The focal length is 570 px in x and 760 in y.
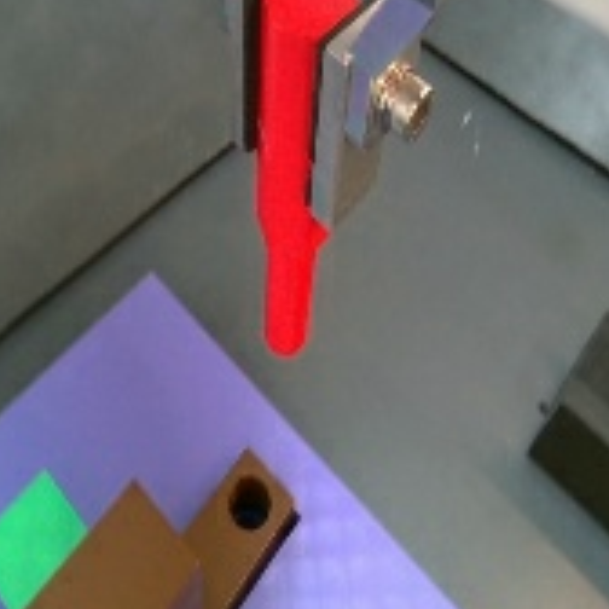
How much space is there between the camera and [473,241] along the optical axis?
445mm

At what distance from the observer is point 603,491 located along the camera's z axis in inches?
13.11

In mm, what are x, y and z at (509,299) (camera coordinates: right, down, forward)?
(147, -3, 421)

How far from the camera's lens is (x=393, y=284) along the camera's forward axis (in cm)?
41.4

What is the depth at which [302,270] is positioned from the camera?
16.5cm

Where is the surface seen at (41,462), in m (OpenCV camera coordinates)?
(-0.124, 0.056, 0.262)

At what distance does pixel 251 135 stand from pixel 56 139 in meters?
0.267

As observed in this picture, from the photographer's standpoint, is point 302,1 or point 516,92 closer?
point 302,1

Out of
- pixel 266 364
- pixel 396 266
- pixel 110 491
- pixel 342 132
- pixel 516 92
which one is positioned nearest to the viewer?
pixel 342 132

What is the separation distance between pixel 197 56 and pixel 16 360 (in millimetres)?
213

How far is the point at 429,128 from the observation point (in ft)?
1.648

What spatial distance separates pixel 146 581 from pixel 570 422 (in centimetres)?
25.2

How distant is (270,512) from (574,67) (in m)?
0.423

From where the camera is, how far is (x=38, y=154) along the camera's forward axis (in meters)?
0.354

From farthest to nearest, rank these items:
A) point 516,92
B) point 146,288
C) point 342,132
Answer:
point 516,92 > point 146,288 > point 342,132

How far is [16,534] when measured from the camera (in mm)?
193

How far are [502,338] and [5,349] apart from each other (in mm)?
329

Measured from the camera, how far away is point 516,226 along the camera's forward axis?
1.502ft

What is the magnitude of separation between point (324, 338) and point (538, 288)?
168mm

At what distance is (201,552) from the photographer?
244 millimetres

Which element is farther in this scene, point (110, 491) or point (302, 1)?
point (110, 491)

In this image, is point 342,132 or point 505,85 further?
point 505,85

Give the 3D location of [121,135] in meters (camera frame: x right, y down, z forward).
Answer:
(-0.130, -0.090, 0.391)
